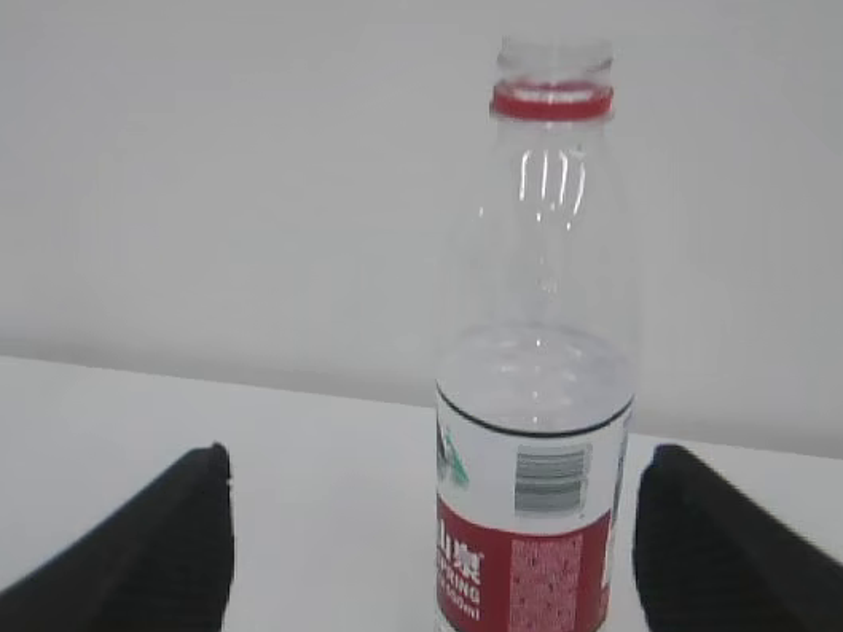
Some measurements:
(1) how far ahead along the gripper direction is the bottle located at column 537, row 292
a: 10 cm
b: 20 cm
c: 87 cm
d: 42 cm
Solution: a
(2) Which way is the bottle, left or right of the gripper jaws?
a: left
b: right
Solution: b
